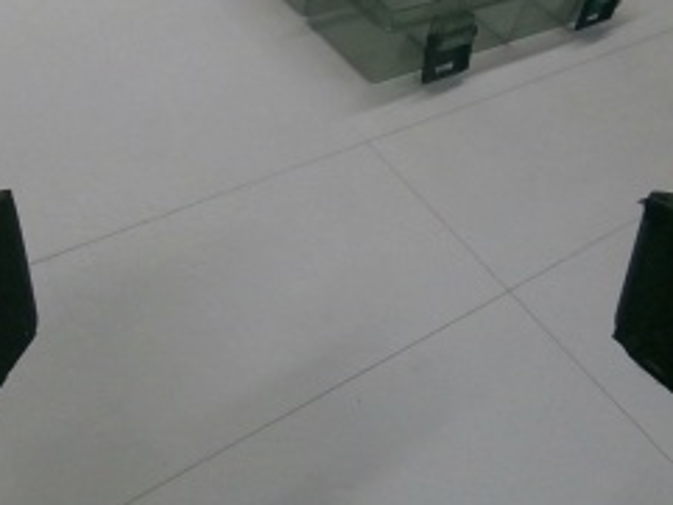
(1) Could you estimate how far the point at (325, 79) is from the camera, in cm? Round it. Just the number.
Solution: 30
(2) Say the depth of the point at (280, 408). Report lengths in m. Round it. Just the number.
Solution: 0.19
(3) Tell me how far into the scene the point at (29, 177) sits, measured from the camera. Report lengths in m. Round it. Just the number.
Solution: 0.23
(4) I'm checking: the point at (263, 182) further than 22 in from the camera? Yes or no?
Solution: no
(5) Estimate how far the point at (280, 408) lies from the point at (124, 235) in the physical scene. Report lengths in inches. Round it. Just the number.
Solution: 3
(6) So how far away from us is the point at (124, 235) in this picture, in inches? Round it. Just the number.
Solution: 9
